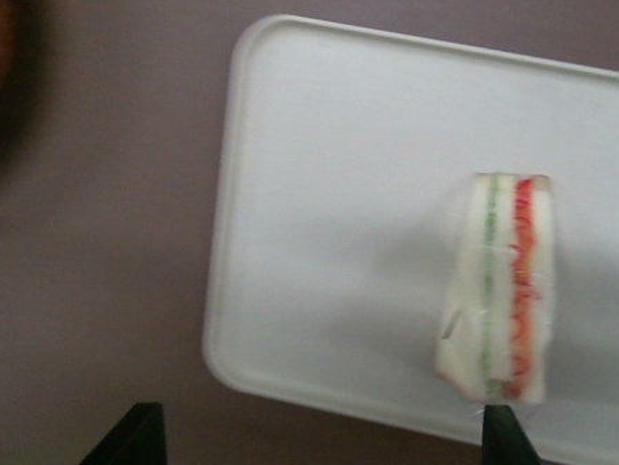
Operator: How far does the tray at (324,176) sit to either side of the jaws in cm?
Robot: left by 1.6
Operator: Question for the scene: gripper goes 50cm ahead in its facing direction — is the tray at (324,176) still beyond it?
Robot: no
Operator: Tell me whether the hand should shift up or down, as the wrist camera sees it, to point at the tray at (324,176).
Robot: up
